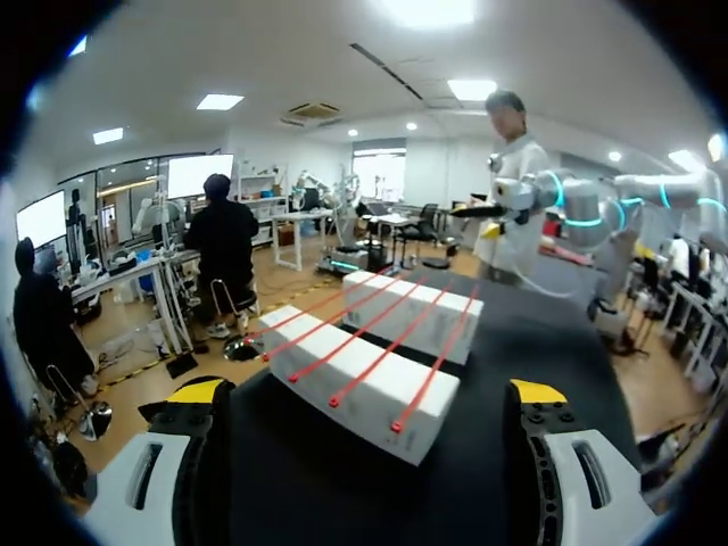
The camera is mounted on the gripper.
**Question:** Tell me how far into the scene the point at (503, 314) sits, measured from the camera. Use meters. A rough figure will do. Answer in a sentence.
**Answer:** The point at (503, 314) sits about 0.6 metres away.

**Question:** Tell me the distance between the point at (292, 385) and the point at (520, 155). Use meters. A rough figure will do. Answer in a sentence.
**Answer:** I'd say 1.1 metres.

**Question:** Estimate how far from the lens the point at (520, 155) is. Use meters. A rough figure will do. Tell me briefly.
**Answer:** Maybe 0.8 metres.

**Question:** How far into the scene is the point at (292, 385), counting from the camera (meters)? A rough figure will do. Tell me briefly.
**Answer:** Somewhere near 0.3 metres.

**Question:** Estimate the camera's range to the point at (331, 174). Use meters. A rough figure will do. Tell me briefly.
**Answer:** About 5.6 metres.

